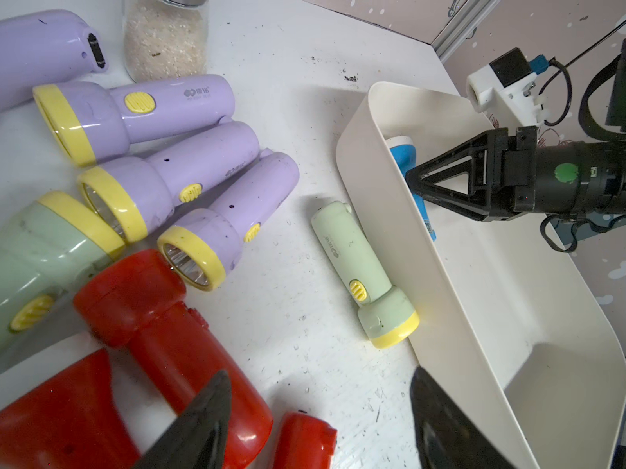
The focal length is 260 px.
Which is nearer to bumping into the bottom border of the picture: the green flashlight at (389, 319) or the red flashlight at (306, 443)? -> The red flashlight.
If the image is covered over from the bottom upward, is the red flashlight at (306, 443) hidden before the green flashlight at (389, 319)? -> Yes.
